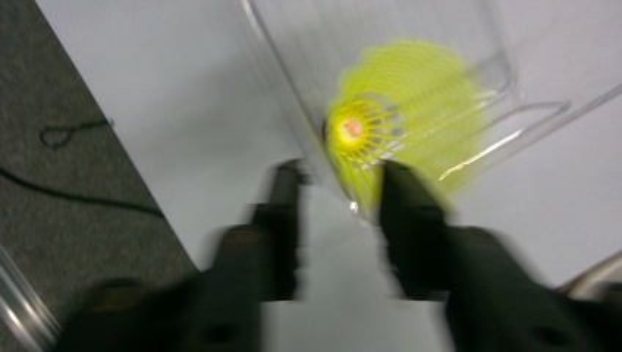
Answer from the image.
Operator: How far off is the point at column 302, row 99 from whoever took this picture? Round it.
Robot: 8 in
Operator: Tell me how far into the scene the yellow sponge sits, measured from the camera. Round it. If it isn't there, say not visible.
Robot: not visible
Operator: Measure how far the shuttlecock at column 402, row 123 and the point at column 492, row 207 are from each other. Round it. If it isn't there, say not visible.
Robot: 4 in
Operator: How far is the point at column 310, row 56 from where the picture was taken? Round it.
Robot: 7 in
